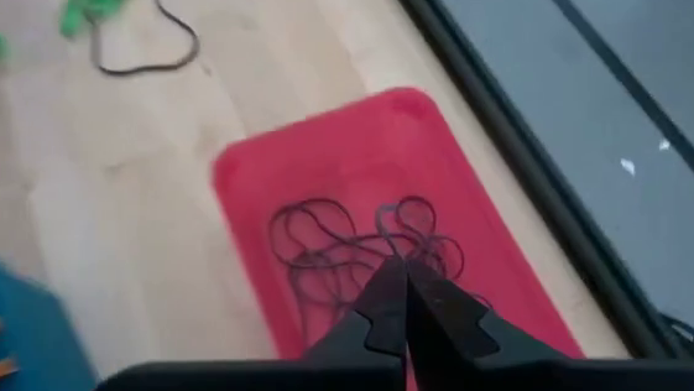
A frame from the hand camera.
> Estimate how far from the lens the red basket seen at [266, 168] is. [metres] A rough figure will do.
About 0.23 metres.
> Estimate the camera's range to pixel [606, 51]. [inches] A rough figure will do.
About 59 inches.
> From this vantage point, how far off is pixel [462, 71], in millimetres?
About 301 millimetres.
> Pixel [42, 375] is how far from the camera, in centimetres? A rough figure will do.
About 17 centimetres.
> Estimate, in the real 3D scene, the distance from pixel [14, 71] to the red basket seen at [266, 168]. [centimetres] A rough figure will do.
About 21 centimetres.
